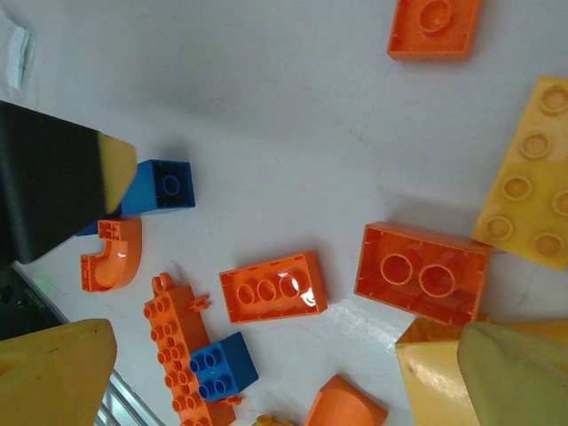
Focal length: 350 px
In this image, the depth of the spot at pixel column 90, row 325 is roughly 8.5 centimeters.
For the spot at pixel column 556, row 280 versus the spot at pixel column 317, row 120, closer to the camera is the spot at pixel column 556, row 280.
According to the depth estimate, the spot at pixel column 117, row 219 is 27.5 centimeters from the camera.
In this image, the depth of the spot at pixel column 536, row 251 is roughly 12.2 centimeters.
